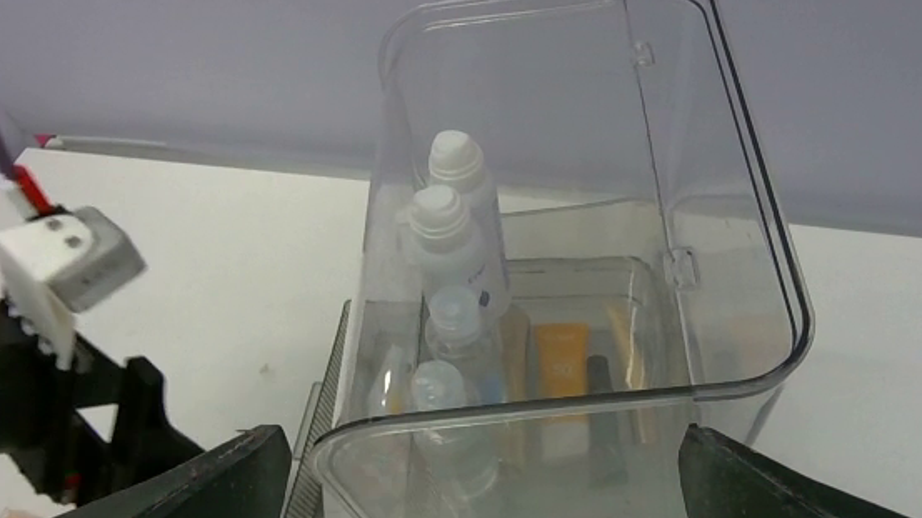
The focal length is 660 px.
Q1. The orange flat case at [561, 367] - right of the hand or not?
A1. yes

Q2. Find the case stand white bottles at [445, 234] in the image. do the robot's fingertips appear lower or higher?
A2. In the image, the robot's fingertips appear lower than the case stand white bottles at [445, 234].

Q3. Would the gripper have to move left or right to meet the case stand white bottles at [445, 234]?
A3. Left, judging by the image.

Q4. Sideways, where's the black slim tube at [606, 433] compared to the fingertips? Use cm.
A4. Roughly 4.4 cm to the right for the black slim tube at [606, 433].

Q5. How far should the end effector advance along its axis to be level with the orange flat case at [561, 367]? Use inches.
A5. Close to 9.3 in.

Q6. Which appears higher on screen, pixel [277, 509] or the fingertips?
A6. In the photo, the fingertips appear higher than pixel [277, 509].

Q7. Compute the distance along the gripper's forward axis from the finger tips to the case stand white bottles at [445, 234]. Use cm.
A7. Approx. 19.7 cm.

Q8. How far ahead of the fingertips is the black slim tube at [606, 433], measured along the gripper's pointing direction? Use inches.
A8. Approximately 1.8 in.

